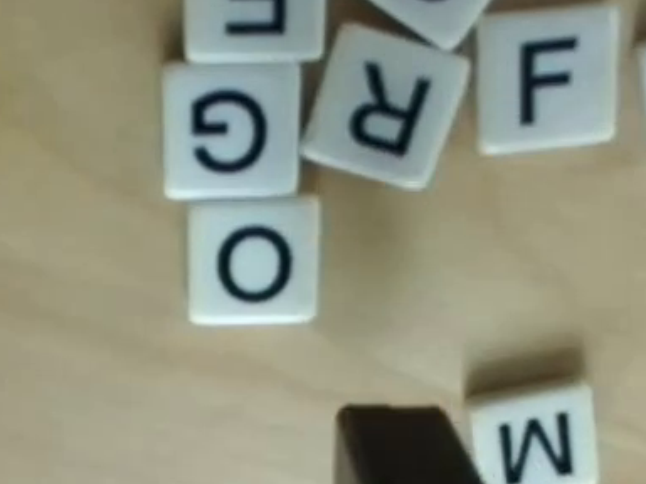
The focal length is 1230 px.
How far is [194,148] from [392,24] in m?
0.031

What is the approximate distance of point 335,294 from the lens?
0.183 meters

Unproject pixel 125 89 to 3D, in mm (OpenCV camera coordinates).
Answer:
(-27, -21, 168)

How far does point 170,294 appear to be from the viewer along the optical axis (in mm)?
179

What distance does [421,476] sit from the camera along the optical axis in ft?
0.480

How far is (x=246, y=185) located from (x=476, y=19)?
0.038 meters

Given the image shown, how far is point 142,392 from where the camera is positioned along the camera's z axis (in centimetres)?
18.2

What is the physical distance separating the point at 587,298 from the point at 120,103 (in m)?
0.075

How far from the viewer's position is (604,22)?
0.172 m

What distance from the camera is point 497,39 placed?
0.170 meters

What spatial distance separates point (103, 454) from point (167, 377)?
0.016 m

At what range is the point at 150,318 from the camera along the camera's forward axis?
7.05 inches

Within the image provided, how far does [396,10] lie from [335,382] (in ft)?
0.183

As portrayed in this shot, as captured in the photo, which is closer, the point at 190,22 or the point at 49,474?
the point at 190,22

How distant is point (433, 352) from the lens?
7.41 inches

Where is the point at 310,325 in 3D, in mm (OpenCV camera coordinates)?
(-2, 12, 184)

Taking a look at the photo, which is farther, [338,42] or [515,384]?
[515,384]

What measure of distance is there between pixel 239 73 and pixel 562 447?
0.076 metres

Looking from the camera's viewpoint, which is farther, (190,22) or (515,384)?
(515,384)

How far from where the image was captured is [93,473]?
0.608ft

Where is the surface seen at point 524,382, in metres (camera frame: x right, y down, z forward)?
(0.030, 0.022, 0.192)
